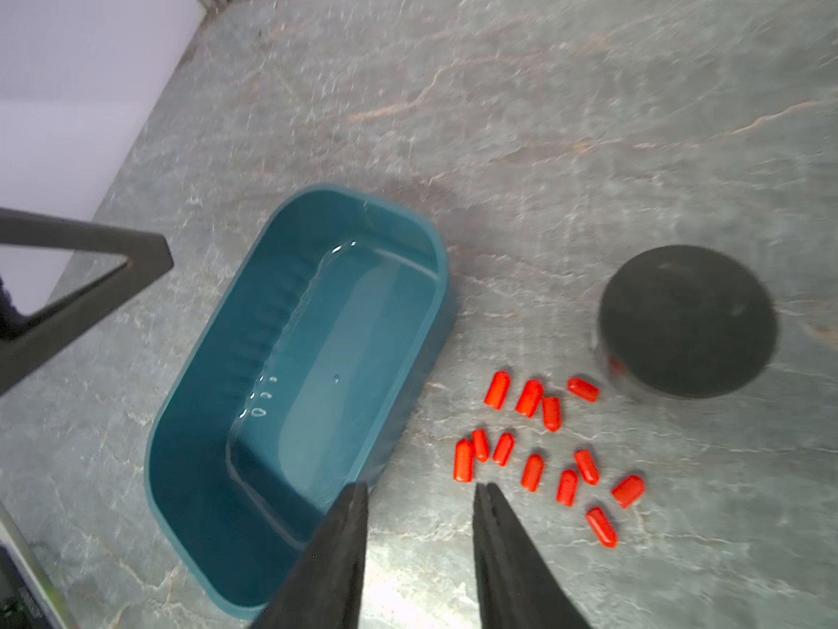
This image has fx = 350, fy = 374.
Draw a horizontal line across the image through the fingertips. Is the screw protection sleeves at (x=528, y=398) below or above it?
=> In the image, the screw protection sleeves at (x=528, y=398) is above the fingertips.
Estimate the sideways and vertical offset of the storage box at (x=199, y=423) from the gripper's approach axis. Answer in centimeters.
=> The sideways and vertical offset from the gripper's axis to the storage box at (x=199, y=423) is 17.3 cm to the left and 11.4 cm down.
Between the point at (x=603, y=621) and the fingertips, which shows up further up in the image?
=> The fingertips are further up in the image.
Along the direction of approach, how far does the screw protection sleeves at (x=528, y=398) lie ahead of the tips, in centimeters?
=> Along the tool axis, the screw protection sleeves at (x=528, y=398) sits beyond the tool tip by 11.3 cm.
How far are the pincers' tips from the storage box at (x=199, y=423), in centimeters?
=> Straight-line range from the fingertips to the storage box at (x=199, y=423): 25.3 cm.
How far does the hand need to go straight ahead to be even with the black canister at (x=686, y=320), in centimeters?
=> The forward distance from the fingertips along the gripper's axis to the black canister at (x=686, y=320) is 8.1 cm.
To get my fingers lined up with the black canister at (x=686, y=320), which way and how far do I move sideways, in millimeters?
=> Seen from the wrist camera, the black canister at (x=686, y=320) is offset from the fingertips by 123 mm to the right.
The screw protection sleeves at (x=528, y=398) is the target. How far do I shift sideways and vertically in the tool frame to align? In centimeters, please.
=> To center the screw protection sleeves at (x=528, y=398) on the tool axis, the gripper moves 6.9 cm to the right and 6.1 cm down.
